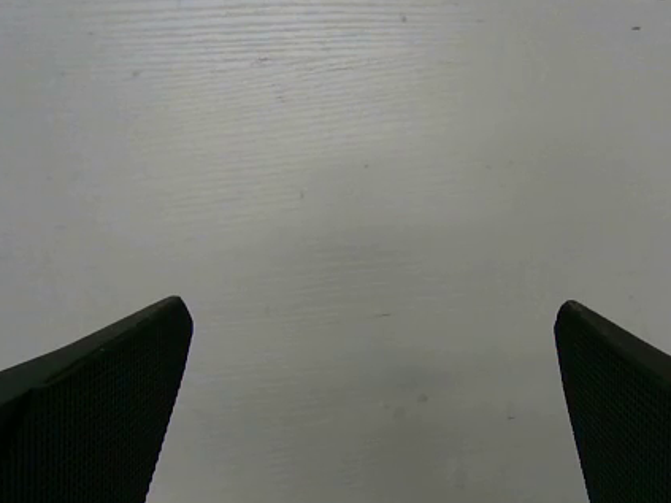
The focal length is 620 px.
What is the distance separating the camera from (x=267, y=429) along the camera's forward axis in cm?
34.7

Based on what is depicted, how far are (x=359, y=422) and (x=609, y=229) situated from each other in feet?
0.578

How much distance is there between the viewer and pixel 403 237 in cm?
33.6

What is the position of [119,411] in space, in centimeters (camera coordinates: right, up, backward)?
(-3.9, -3.0, -11.9)

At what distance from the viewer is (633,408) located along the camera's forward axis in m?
0.099

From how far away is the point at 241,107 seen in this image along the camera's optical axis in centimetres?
33.1

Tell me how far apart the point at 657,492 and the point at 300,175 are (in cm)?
26.4

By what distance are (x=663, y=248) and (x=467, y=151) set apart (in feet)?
0.411

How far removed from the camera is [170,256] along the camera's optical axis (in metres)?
0.339

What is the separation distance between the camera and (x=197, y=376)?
0.345 metres

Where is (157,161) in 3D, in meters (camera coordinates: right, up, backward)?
(-0.092, 0.047, -0.334)

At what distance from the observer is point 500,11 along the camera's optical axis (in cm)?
32.4

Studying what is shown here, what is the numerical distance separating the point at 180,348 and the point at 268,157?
19.6 cm

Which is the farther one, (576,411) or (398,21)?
(398,21)

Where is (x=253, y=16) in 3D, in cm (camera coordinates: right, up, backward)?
(-4.2, 12.2, -32.6)

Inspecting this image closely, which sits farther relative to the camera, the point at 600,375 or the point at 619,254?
the point at 619,254

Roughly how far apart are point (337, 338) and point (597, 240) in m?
0.154

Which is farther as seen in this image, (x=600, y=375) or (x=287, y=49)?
(x=287, y=49)

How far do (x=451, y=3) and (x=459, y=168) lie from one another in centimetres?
8.8

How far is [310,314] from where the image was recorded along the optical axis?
34.1cm

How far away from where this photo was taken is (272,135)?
13.06 inches
